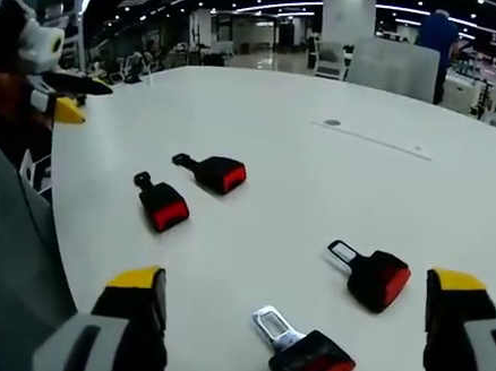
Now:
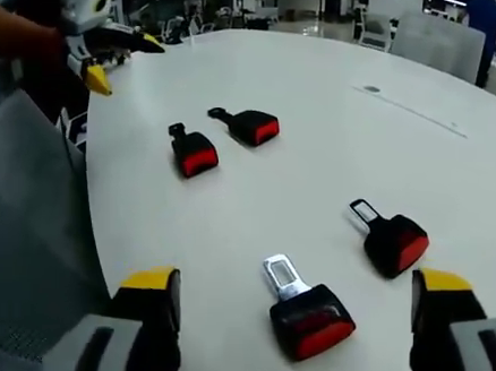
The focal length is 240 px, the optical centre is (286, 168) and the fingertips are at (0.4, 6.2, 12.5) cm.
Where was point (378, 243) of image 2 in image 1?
[362, 282]
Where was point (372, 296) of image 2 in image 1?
[364, 333]
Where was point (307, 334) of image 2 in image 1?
out of view
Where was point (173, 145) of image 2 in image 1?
[141, 197]
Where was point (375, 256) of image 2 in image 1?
[360, 294]
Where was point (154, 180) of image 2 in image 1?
[126, 234]
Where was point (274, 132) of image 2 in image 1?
[241, 179]
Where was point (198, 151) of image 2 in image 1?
[168, 204]
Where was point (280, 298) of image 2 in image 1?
[276, 349]
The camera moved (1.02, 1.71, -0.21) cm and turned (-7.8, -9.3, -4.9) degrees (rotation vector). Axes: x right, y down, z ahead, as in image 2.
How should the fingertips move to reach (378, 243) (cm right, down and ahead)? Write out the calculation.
Match in image 1: (362, 282)
Lens distortion: large, but it has little effect on this depth
Corrected for the turn = (362, 282) rotated by (7.8, 9.3, 4.9) degrees = (393, 257)
Disparity in x = 393 - 378 = 15 px
Pixels from centre = 393 - 286 = 107 px
Depth = (focal length * move right - pixels from centre * move ahead) / disparity = (240 * 1.02 - 107 * (-0.21)) / 15 = (244.8 - (-22.47)) / 15 = 267.27 / 15 = 17.8 cm
Right of the camera ~ 7.5 cm
Down from the camera ~ 6.2 cm
Offset = (right, down, depth) - fingertips = (7.5, 6.2, 17.8) - (0.4, 6.2, 12.5) = (7.1, 0.0, 5.3) cm
Between the fingers? no
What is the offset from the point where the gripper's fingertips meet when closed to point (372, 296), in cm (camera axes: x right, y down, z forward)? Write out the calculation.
Match in image 1: (364, 333)
Lens distortion: large, but it has little effect on this depth
Corrected for the turn = (364, 333) rotated by (7.8, 9.3, 4.9) degrees = (388, 304)
Disparity in x = 388 - 372 = 16 px
Pixels from centre = 388 - 286 = 102 px
Depth = (focal length * move right - pixels from centre * move ahead) / disparity = (240 * 1.02 - 102 * (-0.21)) / 16 = (244.8 - (-21.42)) / 16 = 266.22 / 16 = 16.6 cm
Right of the camera ~ 6.9 cm
Down from the camera ~ 10.5 cm
Offset = (right, down, depth) - fingertips = (6.9, 10.5, 16.6) - (0.4, 6.2, 12.5) = (6.5, 4.3, 4.1) cm
Between the fingers? no
